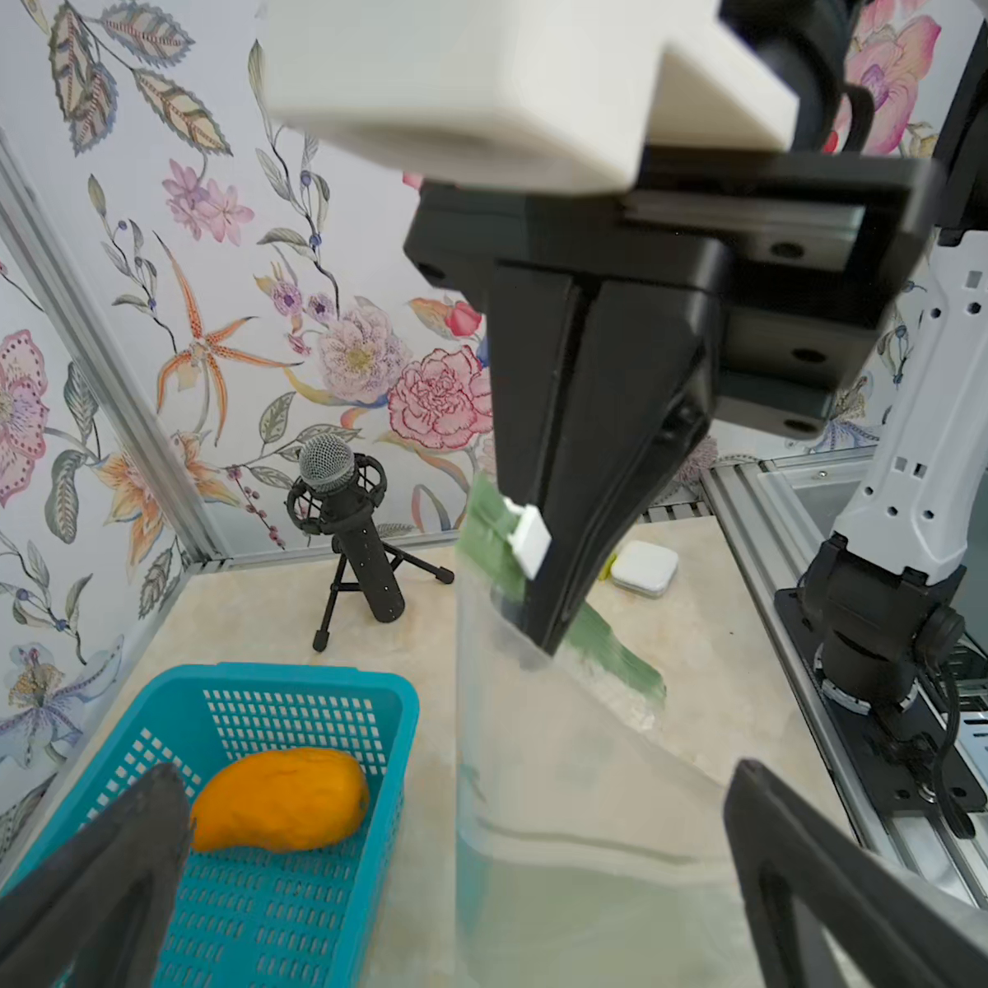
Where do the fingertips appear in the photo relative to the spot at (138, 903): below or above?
Above
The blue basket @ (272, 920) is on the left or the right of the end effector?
Left
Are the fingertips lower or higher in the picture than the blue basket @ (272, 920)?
Higher
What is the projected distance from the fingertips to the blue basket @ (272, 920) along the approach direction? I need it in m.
0.170 metres
